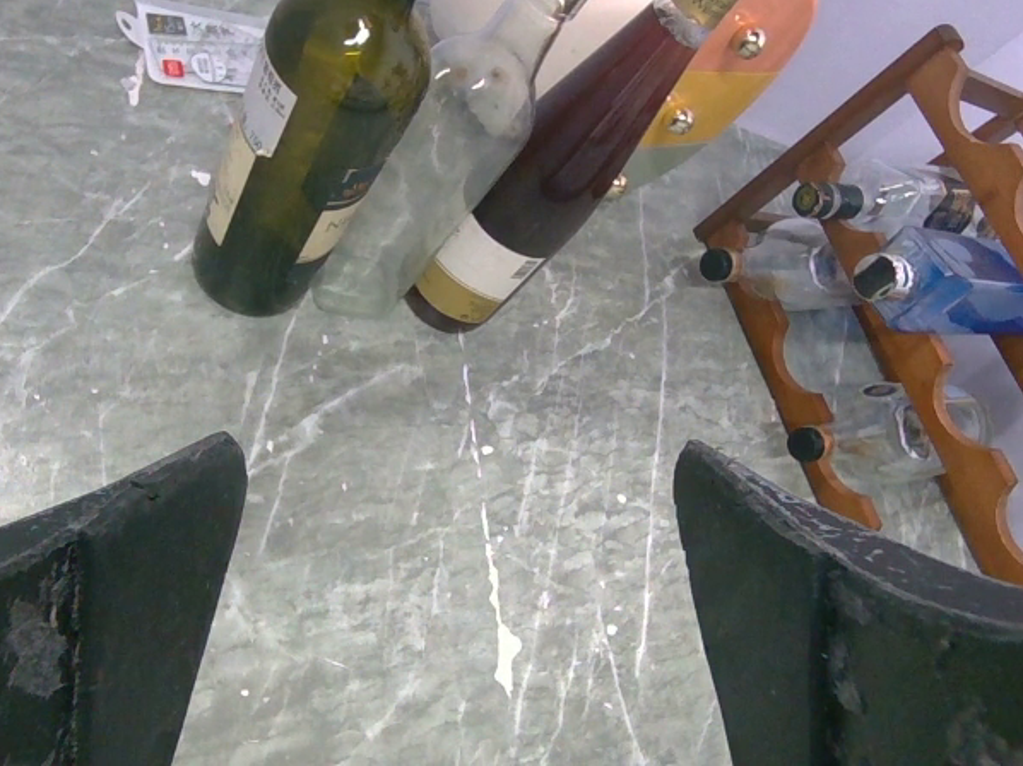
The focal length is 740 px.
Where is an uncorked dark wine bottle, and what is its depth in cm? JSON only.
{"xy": [603, 103], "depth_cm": 37.2}
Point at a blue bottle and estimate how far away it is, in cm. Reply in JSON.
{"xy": [940, 282], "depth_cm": 51.6}
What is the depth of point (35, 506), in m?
0.35
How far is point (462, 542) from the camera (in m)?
0.46
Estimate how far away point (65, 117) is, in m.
0.45
